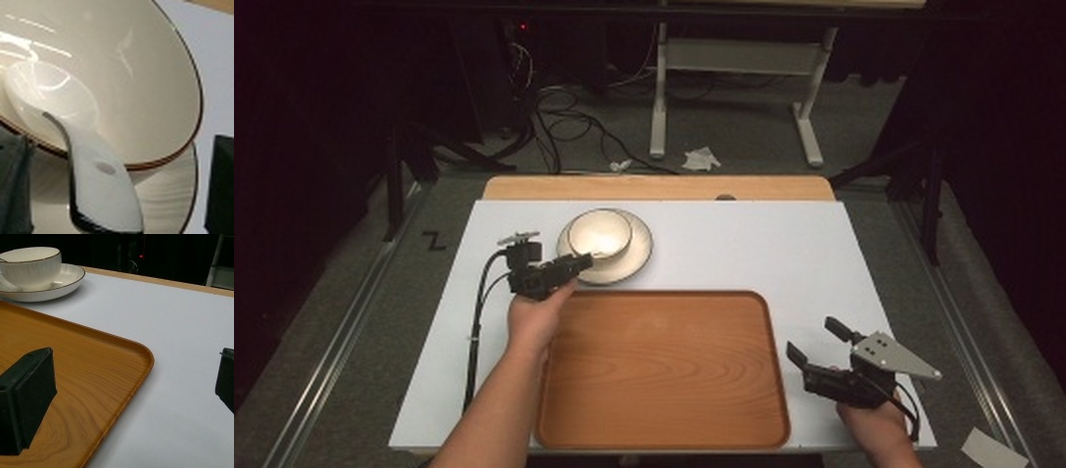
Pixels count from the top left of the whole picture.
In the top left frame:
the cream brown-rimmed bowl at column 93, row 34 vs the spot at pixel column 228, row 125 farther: The spot at pixel column 228, row 125
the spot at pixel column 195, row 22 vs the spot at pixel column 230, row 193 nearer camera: The spot at pixel column 230, row 193
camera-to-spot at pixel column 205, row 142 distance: 31.0cm
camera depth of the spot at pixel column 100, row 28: 23.7cm
